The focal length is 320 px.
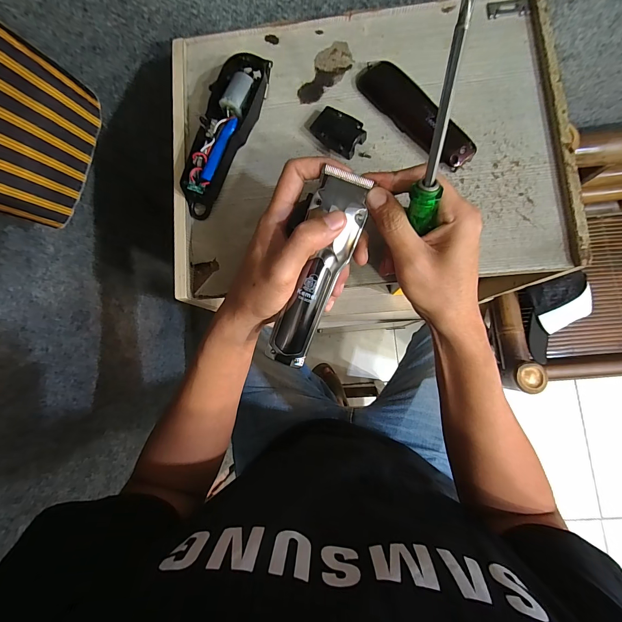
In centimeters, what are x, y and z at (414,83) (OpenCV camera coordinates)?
(10.6, -23.4, 32.7)

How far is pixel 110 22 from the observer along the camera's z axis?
1.221 ft

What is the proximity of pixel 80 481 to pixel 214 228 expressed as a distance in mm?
428

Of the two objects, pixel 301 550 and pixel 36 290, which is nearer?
pixel 301 550

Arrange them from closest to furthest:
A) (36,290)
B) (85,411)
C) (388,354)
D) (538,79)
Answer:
(538,79) → (36,290) → (85,411) → (388,354)

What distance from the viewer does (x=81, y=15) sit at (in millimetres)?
364

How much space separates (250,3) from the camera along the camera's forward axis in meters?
0.36

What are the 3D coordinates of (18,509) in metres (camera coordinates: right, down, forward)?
(-0.346, 0.235, 0.377)

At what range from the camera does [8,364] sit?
386 mm

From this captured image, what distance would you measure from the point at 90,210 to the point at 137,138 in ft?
0.57

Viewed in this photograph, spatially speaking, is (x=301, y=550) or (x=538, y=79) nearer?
(x=301, y=550)

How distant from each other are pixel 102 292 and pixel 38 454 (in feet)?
0.86

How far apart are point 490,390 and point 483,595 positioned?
0.490 feet

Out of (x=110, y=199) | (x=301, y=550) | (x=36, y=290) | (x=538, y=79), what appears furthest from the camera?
(x=110, y=199)

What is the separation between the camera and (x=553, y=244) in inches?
12.01

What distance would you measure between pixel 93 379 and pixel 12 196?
1.113ft

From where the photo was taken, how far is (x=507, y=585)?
0.753 ft

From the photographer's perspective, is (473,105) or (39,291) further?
(39,291)

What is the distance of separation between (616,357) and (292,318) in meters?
1.00

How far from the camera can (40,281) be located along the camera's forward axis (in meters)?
0.44

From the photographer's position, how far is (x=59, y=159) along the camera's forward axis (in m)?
0.28

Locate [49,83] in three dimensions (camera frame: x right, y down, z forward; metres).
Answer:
(-0.212, -0.184, 0.259)

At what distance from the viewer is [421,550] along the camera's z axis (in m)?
0.25
